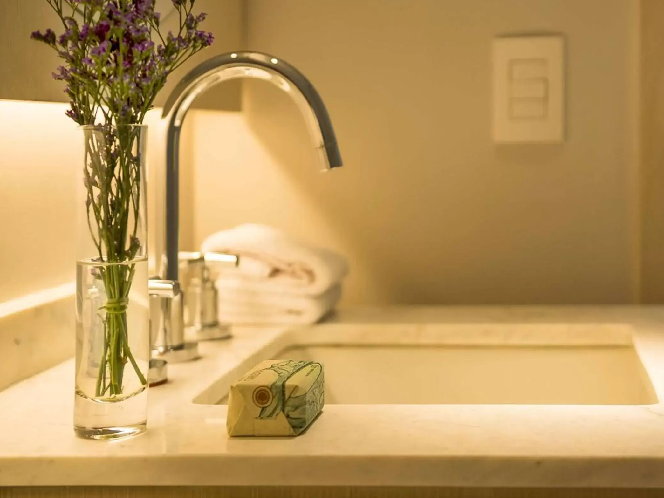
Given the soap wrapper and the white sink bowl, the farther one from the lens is the white sink bowl.
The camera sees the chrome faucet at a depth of 103 cm.
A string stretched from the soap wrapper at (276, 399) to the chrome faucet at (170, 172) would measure 25 cm.
